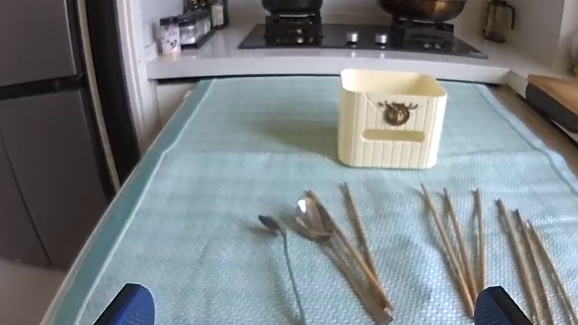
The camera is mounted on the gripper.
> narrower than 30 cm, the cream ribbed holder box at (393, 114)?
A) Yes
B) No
A
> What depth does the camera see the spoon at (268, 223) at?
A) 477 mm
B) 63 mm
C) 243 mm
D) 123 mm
A
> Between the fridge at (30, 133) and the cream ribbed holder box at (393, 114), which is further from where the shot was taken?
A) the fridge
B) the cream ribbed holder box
A
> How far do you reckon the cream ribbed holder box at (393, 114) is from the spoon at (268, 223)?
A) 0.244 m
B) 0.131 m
A
